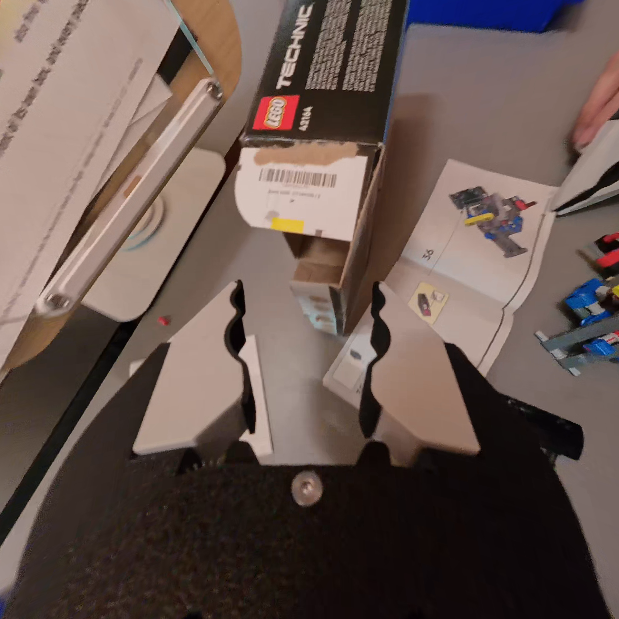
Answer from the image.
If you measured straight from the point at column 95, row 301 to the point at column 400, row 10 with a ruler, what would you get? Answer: 355mm
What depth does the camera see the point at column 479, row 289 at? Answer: 221mm
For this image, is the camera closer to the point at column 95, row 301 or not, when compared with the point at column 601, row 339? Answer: no
